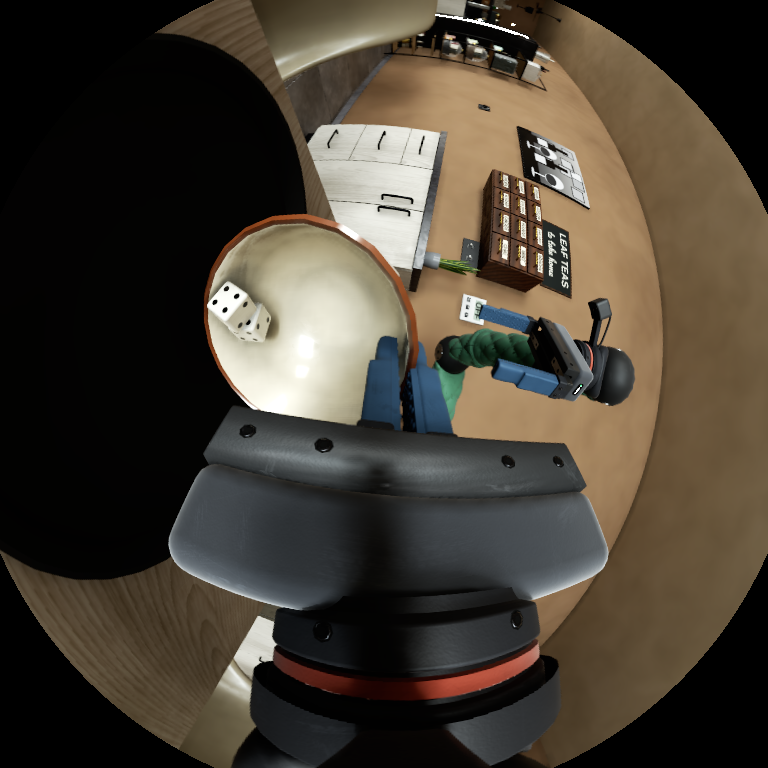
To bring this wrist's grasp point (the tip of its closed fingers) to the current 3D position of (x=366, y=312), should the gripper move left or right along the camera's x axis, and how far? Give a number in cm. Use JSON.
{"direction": "left", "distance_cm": 2.1}

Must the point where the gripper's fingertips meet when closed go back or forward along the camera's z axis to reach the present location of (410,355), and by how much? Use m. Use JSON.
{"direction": "back", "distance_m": 0.035}

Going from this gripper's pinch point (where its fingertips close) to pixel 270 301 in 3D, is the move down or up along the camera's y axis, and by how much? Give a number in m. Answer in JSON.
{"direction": "up", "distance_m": 0.041}

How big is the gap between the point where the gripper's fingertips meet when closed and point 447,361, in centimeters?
58.6

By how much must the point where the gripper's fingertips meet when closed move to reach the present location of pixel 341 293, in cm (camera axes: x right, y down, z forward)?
(-3.8, -4.4, 1.5)

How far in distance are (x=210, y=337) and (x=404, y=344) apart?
0.121m

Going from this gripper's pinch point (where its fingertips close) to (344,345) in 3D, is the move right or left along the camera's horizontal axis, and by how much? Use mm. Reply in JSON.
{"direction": "left", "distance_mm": 39}

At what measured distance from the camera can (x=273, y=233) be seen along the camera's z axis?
0.105 metres

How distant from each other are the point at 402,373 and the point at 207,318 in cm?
12.2

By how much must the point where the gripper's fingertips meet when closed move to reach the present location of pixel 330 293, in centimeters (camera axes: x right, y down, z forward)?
(-4.7, -4.5, 1.6)

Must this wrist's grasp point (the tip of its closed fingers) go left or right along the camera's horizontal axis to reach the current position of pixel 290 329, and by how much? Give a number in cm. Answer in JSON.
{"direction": "left", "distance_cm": 8.1}

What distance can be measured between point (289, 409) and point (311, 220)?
12.3cm

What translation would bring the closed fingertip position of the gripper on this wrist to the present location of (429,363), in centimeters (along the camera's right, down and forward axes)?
(21.4, -8.1, 107.1)

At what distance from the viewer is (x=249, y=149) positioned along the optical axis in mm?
117

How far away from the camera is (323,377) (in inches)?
7.36

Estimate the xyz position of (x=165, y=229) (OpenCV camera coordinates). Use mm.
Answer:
(-128, -90, 88)

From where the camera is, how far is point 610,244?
3.797 feet

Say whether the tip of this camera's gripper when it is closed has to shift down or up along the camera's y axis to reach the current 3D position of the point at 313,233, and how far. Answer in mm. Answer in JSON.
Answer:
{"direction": "up", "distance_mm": 65}

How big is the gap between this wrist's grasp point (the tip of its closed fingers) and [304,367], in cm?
7.9

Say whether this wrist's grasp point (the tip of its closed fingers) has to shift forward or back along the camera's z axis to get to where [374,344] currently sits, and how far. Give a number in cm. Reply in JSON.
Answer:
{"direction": "forward", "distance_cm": 2.2}
